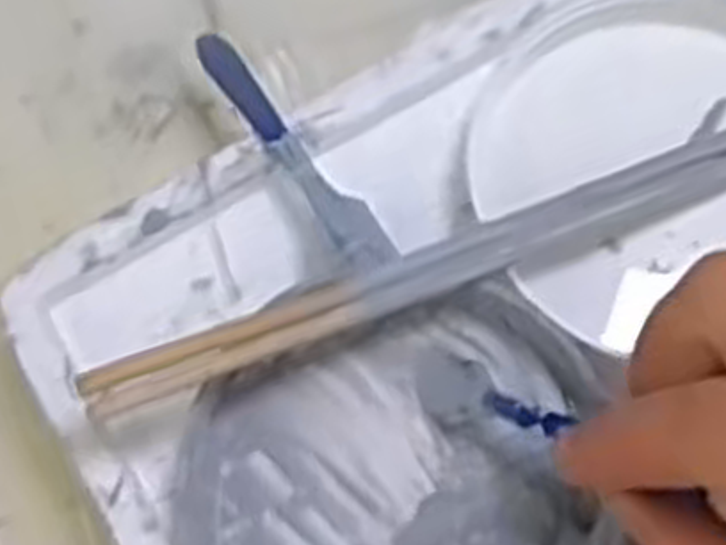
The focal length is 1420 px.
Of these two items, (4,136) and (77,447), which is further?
(4,136)

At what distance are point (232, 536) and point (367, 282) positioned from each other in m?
0.066

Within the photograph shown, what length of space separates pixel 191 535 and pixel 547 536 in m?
0.080

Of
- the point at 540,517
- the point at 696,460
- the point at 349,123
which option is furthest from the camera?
the point at 349,123

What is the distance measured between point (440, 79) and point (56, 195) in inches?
4.25

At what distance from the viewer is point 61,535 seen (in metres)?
0.356

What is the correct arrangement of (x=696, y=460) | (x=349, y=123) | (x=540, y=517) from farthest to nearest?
(x=349, y=123)
(x=540, y=517)
(x=696, y=460)

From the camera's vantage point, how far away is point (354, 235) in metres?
0.334

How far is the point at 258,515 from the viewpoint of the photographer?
328 millimetres

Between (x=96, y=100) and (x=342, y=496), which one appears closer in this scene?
(x=342, y=496)

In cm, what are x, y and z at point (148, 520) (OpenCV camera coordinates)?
(-4.9, 5.6, 32.2)

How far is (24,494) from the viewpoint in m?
0.357

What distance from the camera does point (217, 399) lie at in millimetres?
333

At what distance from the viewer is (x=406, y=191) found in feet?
1.169

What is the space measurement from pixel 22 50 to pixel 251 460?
140mm

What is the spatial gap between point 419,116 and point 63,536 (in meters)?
0.138

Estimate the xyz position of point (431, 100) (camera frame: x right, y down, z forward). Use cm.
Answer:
(1.7, -4.3, 35.8)

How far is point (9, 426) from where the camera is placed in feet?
1.184

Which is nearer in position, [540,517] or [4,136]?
[540,517]

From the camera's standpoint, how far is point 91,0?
1.294 ft

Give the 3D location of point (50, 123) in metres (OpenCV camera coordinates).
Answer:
(-0.086, -0.041, 0.385)

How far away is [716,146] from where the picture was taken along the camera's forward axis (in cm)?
35.0

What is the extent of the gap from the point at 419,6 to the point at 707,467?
177mm
